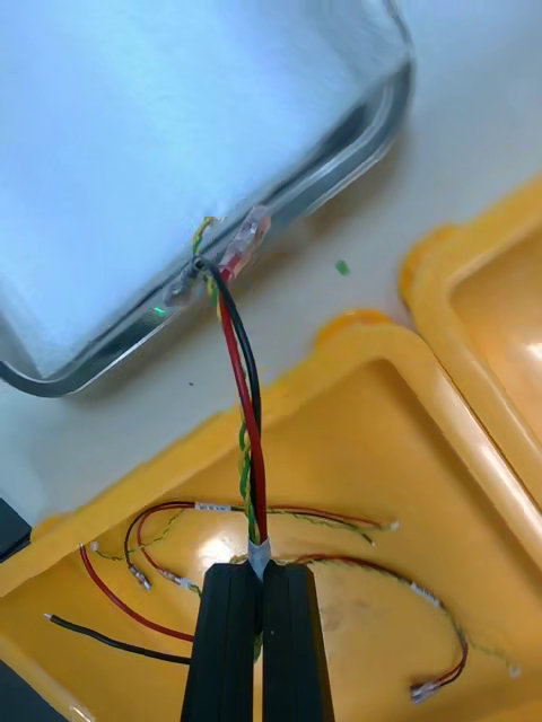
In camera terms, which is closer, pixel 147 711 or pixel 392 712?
pixel 147 711

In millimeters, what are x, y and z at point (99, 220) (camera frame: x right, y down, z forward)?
(-87, -75, 238)

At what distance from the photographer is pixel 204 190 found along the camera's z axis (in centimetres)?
22.8

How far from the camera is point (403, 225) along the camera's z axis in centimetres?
22.7

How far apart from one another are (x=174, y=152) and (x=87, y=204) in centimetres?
5.5

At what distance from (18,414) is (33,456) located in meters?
0.032

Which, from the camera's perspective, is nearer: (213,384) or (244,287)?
(244,287)

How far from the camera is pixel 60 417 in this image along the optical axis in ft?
0.940

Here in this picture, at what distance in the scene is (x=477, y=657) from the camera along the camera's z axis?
0.998 feet

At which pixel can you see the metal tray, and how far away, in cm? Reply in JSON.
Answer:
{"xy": [339, 187], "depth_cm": 19.5}

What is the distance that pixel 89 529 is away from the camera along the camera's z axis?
8.91 inches

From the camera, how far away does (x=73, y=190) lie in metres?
0.235

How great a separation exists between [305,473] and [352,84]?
211mm

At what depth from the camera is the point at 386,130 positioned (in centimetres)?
18.5

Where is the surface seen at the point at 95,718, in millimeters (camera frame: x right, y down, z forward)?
(-102, 221, 272)

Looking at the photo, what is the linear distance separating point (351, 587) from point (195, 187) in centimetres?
26.8

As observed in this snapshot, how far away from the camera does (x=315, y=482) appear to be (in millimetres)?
275

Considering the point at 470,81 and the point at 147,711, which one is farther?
the point at 147,711
